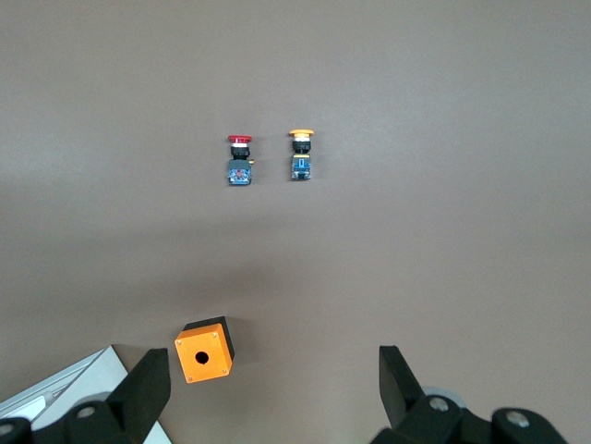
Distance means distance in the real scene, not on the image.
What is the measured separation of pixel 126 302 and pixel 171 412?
22.7 centimetres

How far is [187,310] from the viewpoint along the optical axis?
0.631m

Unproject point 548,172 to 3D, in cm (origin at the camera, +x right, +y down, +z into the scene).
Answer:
(42.5, -8.6, 60.1)

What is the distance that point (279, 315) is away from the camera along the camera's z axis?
636 millimetres

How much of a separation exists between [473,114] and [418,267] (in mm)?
272

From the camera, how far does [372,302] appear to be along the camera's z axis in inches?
24.95

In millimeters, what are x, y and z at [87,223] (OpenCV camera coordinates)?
(-358, 0, 604)

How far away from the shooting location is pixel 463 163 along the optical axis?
0.597m

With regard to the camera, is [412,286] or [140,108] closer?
[140,108]

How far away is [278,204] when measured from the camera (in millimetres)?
605

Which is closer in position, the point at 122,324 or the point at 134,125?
the point at 134,125

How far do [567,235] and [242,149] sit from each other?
1.895 feet

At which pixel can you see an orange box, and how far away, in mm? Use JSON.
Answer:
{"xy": [204, 350], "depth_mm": 578}

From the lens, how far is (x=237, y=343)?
0.643 meters

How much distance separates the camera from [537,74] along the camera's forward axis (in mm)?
576

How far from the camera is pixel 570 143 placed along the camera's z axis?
0.594 meters

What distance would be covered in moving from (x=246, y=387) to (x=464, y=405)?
1.355 ft
